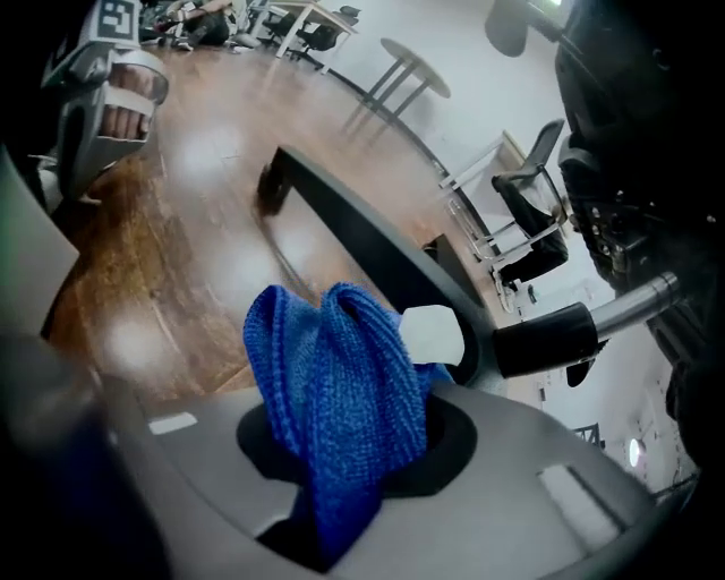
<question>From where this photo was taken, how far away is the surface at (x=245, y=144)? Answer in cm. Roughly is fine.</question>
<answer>26</answer>
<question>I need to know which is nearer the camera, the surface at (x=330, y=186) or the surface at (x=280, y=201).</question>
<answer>surface at (x=330, y=186)</answer>
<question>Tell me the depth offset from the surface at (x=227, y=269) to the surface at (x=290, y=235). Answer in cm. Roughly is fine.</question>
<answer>7</answer>
